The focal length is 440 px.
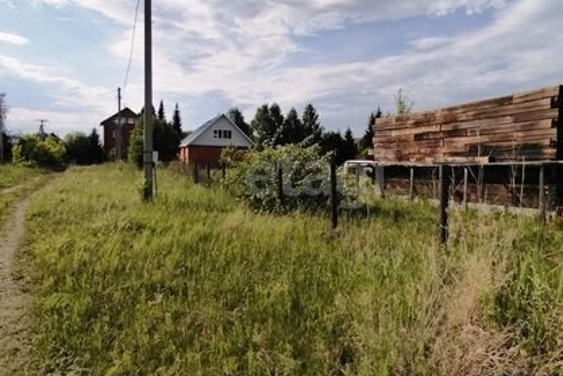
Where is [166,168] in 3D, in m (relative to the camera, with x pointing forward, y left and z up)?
(32.14, 8.07, 1.41)

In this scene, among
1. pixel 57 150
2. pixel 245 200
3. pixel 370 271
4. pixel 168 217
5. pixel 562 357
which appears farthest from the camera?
pixel 57 150

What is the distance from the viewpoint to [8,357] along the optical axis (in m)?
4.03

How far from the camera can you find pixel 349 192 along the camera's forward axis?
11588mm

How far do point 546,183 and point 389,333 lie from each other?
9.36 m

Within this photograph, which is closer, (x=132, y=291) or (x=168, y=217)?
(x=132, y=291)

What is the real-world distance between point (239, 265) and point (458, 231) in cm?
294

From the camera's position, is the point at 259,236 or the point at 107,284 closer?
the point at 107,284

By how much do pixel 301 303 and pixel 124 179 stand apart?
20.8 meters

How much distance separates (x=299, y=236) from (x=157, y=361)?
3.85 metres

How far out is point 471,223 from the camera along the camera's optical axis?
5860mm

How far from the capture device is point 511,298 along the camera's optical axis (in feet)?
12.0

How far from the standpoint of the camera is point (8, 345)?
4269 mm

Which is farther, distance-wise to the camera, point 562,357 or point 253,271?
point 253,271

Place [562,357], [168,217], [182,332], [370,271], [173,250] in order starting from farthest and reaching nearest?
1. [168,217]
2. [173,250]
3. [370,271]
4. [182,332]
5. [562,357]

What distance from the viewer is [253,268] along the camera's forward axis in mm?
5829

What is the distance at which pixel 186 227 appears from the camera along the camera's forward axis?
27.3 ft

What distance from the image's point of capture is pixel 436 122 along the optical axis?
14.4 meters

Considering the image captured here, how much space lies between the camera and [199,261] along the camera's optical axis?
20.4 ft

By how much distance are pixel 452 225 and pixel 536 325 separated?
8.79ft

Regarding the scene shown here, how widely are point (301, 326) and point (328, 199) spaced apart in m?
7.33

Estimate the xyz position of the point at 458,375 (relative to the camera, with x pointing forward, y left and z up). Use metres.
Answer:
(3.15, -1.28, -1.35)

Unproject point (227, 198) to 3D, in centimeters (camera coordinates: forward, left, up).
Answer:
(1282, 151, -28)
